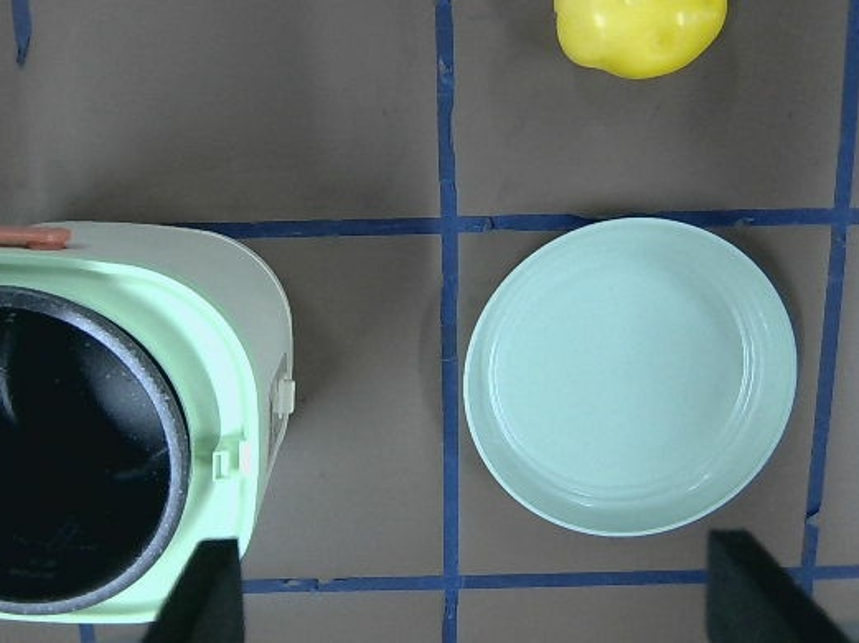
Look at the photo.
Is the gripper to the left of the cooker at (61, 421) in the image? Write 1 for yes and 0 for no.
0
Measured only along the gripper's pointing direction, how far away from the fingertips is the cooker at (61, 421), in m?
Around 0.261 meters.
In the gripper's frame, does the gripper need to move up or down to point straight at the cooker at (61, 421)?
Down.
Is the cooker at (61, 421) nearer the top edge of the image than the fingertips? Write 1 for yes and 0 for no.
1.
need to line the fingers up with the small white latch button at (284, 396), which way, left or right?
Left.
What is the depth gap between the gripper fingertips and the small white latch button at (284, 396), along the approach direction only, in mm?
Around 231 millimeters.
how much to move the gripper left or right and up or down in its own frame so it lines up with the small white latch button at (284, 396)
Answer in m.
Left by 0.079 meters and down by 0.026 meters.
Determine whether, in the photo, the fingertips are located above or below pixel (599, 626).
Above.
